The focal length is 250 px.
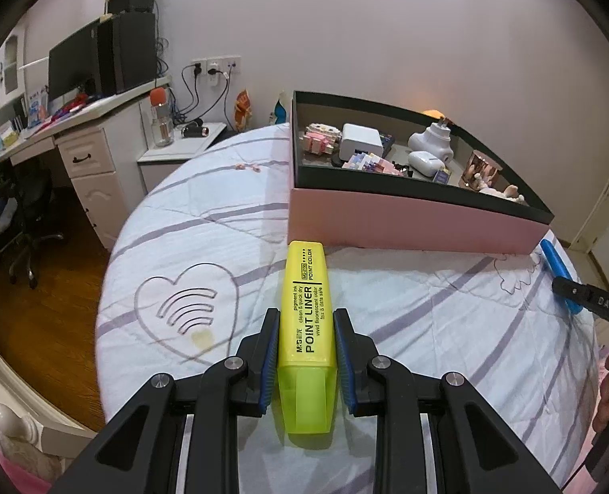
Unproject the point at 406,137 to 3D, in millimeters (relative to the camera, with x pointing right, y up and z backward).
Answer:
(158, 171, -333)

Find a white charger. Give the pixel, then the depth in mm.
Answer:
(361, 140), 211 mm

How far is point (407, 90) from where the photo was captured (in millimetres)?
945

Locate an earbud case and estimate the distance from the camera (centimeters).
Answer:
[426, 163], 25.5 centimeters

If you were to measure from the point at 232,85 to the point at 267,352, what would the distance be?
1233 millimetres

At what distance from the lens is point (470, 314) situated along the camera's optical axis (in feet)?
0.464

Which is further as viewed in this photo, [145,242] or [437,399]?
[145,242]

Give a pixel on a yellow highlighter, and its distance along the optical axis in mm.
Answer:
[307,305], 114 mm

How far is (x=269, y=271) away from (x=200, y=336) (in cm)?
5.8

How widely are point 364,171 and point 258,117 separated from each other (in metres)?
1.153

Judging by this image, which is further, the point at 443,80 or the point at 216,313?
the point at 443,80

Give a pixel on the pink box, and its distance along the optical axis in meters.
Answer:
[410,226], 0.161 meters

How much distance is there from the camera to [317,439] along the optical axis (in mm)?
86

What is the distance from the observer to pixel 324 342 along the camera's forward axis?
0.328 ft

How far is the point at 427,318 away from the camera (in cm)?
13.8

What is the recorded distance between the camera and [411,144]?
1.024ft

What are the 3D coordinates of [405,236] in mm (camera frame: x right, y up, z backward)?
(72, 8, -167)

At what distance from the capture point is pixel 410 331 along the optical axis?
130 millimetres

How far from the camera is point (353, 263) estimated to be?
0.534 feet

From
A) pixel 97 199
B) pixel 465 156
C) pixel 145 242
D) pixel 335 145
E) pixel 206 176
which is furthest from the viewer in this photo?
pixel 97 199

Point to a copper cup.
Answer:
(479, 169)

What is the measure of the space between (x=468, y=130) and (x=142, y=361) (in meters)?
1.549
